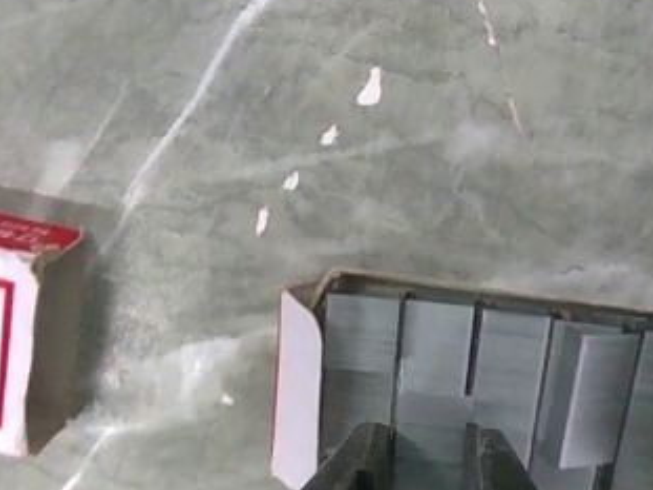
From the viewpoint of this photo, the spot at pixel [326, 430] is 16.5cm away.
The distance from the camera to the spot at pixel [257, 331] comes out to 17.3cm.
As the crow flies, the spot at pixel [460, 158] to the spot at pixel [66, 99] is 6.9cm.
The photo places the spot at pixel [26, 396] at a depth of 16.2cm.
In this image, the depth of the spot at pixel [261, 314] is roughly 17.2cm.
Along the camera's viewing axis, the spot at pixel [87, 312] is 17.7cm out.
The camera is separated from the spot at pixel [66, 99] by 16.9cm.
